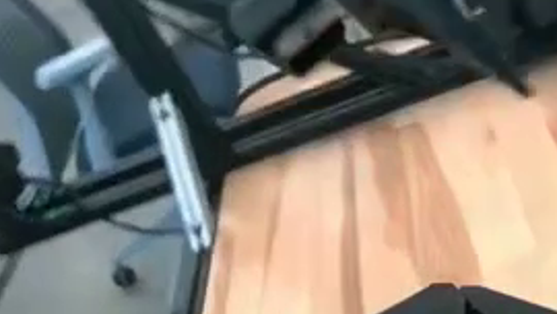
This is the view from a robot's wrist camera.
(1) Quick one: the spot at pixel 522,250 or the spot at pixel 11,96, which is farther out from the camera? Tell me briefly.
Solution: That's the spot at pixel 11,96.
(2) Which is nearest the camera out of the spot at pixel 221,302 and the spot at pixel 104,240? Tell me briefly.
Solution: Going with the spot at pixel 221,302.
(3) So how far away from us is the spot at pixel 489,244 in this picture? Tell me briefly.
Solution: Roughly 0.474 meters from the viewpoint.
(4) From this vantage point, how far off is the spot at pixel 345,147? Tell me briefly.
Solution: Approximately 0.661 meters.
